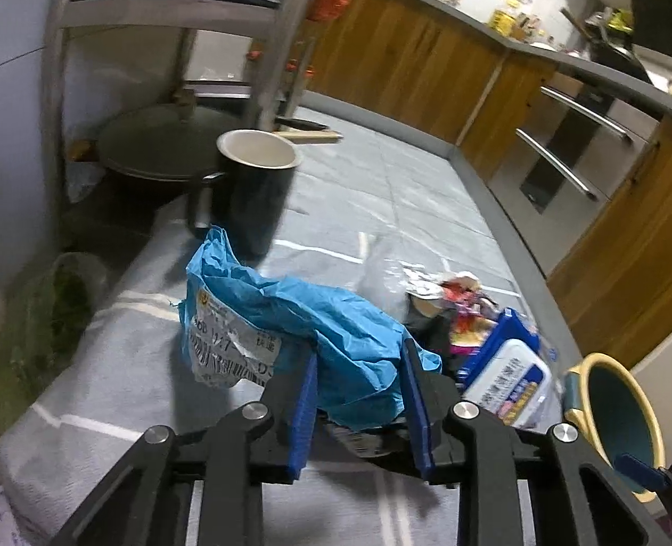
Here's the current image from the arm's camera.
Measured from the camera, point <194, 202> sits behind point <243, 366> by 0.12 meters.
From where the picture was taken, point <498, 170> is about 1.20 meters away.
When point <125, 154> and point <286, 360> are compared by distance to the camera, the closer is point <286, 360>.
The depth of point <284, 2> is 0.25 meters.
